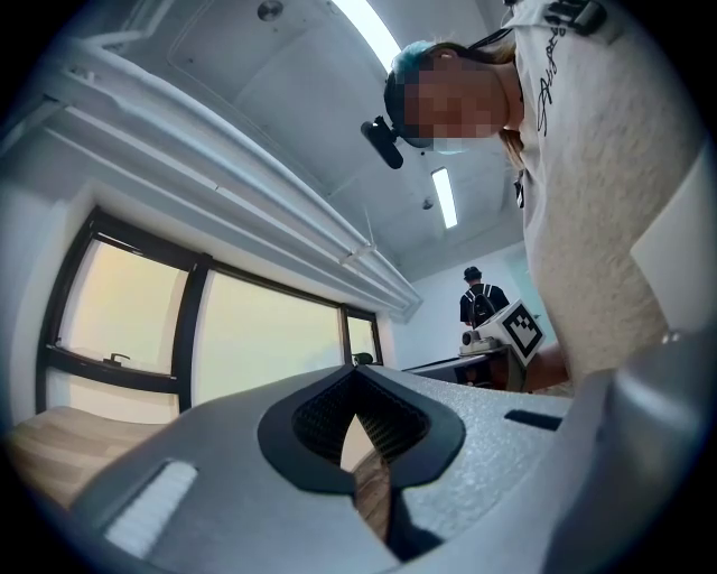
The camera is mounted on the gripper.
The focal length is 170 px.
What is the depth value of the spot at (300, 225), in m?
1.188 m
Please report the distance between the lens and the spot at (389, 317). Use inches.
110.5 in
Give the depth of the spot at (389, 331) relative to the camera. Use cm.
272.8 cm
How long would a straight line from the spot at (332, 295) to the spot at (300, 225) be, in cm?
96.6 cm
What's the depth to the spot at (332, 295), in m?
1.957 m
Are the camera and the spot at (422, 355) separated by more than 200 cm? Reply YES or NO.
YES
